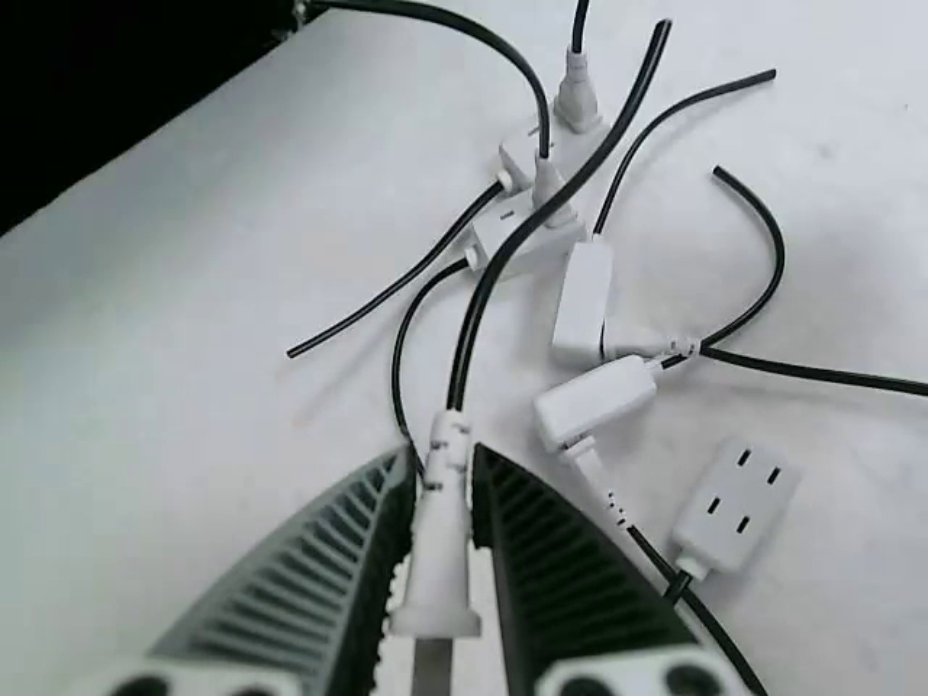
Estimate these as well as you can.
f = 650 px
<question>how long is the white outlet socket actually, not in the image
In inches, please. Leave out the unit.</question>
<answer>2.0</answer>
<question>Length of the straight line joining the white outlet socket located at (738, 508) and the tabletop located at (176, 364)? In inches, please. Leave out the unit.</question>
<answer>10.9</answer>
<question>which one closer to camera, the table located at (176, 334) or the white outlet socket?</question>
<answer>white outlet socket</answer>
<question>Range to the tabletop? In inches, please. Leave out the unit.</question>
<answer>13.5</answer>
